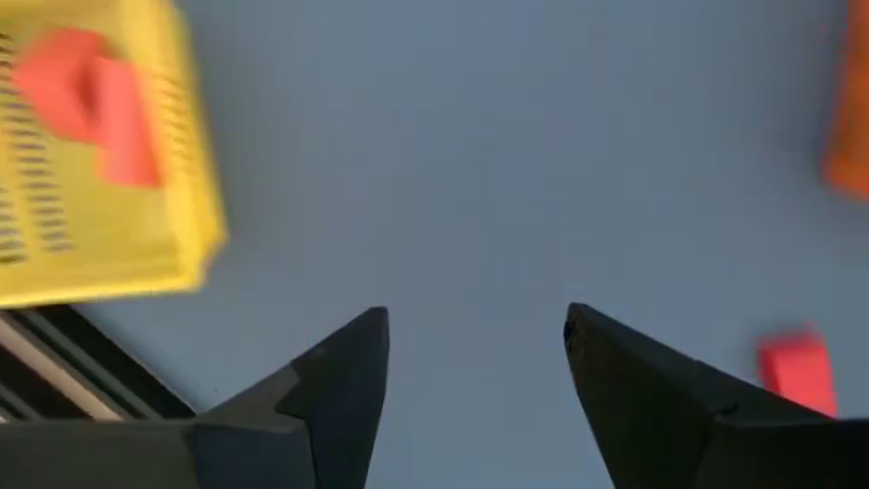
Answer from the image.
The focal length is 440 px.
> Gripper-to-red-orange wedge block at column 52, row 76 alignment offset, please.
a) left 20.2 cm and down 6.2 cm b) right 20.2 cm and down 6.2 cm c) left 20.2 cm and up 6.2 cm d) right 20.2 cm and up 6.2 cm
c)
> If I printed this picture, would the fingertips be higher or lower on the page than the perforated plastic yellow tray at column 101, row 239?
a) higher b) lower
b)
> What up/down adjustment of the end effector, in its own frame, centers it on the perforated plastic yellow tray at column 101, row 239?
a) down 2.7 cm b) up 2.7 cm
a)
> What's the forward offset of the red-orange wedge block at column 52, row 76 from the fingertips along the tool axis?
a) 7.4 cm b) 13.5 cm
b)
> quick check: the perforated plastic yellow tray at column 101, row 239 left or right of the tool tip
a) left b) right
a)
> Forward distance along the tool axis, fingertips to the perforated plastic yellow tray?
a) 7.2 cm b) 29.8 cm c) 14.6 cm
c)
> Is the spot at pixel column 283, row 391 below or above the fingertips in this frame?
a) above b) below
b)
